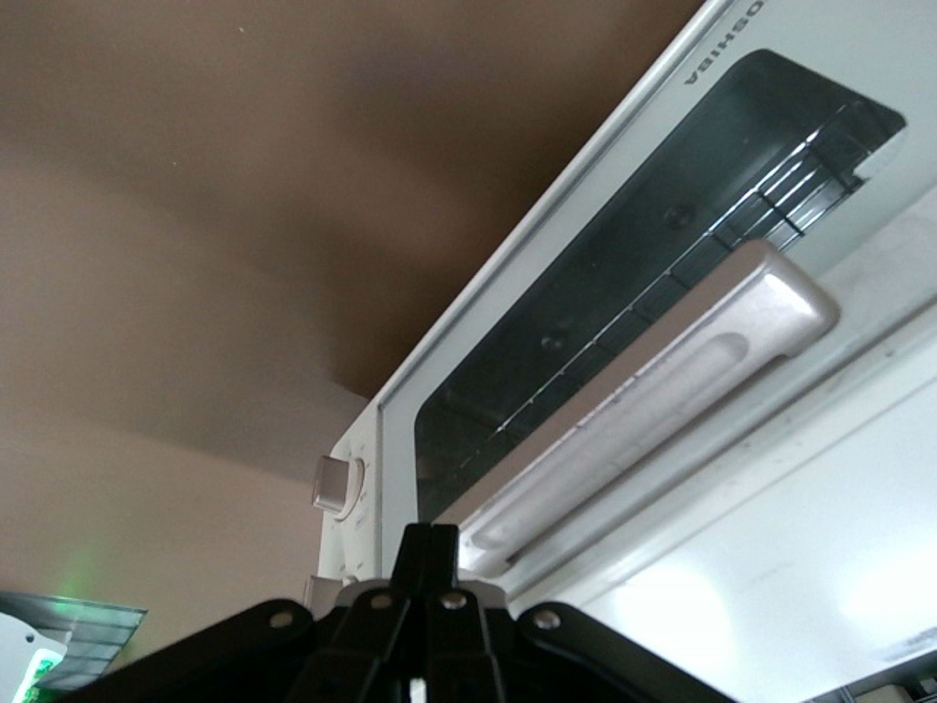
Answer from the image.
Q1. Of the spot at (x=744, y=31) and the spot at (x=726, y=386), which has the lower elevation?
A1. the spot at (x=744, y=31)

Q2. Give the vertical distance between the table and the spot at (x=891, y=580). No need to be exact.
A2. 8 in

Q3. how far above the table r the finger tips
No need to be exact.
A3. 8 in

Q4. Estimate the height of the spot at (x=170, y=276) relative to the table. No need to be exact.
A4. 0 in

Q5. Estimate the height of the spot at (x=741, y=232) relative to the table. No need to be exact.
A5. 4 in

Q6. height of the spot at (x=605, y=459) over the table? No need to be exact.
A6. 7 in

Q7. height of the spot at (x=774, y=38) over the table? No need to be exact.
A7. 3 in

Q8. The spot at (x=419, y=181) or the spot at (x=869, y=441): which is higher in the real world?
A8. the spot at (x=869, y=441)

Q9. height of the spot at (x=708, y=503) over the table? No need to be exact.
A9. 8 in

